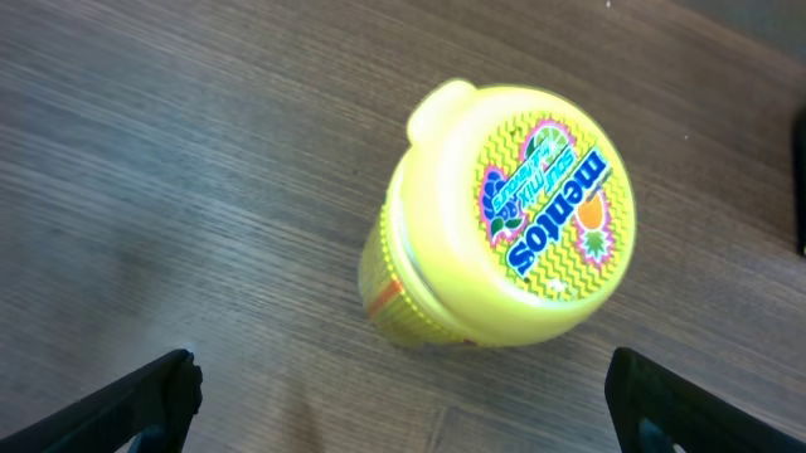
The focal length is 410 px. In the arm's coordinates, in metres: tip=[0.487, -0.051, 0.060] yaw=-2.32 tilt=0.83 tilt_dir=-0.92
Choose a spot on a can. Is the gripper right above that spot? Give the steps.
Can: pixel (499, 246)
Going straight down, the gripper lands at: (367, 374)
Offset right in the picture ~ 0.012 m
Offset up in the picture ~ 0.021 m
Picture right, in the arm's axes = (cos(yaw), sin(yaw)) = (cos(-2.32), sin(-2.32)) = (-0.681, -0.732)
Picture up, in the arm's axes = (-sin(yaw), cos(yaw)) = (0.732, -0.681)
Move = offset right * picture right + offset up * picture up = 0.012 * (-0.681, -0.732) + 0.021 * (0.732, -0.681) = (0.007, -0.023) m
New position = tip + move = (0.487, -0.051) + (0.007, -0.023) = (0.494, -0.074) m
Distance to move = sqrt(0.007**2 + (-0.023)**2) = 0.024 m
Lined up (within 0.02 m)? 0.024 >= 0.02, so no
